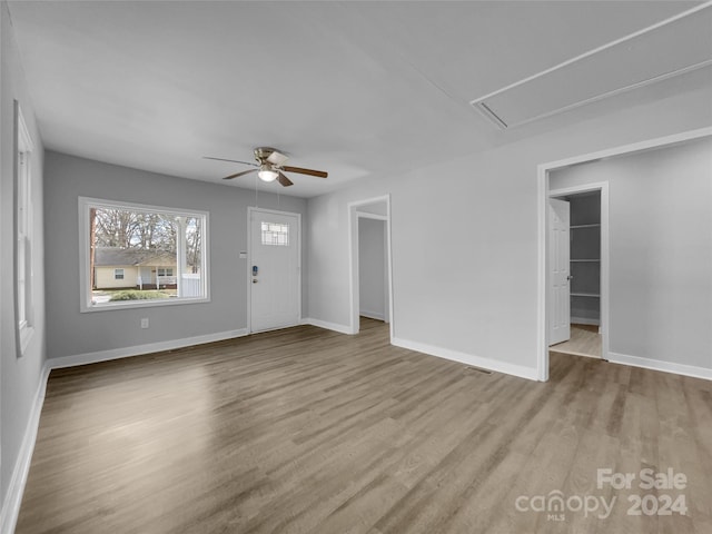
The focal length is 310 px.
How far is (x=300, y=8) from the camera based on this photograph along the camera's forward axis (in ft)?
5.13

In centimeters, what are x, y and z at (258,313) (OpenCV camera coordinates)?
(-174, 83, 549)

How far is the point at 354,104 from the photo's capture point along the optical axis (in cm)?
251

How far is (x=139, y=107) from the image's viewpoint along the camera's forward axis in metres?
2.54

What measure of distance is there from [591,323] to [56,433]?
7671 mm

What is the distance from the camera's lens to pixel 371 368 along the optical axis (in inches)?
141

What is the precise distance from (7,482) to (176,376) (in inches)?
76.0

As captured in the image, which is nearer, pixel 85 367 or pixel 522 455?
pixel 522 455

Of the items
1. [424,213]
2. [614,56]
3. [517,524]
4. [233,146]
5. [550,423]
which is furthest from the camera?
[424,213]

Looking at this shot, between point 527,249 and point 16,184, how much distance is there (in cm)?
406

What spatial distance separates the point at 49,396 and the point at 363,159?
4.05 m

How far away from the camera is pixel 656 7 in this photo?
1546 millimetres

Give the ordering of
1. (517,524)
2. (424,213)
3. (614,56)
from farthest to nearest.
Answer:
(424,213), (614,56), (517,524)

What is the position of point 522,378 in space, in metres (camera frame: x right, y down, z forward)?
(1.74, 1.17, 3.21)

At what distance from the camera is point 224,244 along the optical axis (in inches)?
199

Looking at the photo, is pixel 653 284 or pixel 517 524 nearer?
pixel 517 524

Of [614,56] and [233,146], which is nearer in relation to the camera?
[614,56]

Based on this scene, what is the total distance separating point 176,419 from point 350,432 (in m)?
1.41

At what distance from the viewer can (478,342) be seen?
11.9 feet

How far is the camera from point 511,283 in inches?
132

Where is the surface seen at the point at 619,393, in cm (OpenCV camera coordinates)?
(244, 117, 284)

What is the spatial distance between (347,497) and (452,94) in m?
2.77

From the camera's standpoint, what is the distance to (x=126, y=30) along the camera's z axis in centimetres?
171
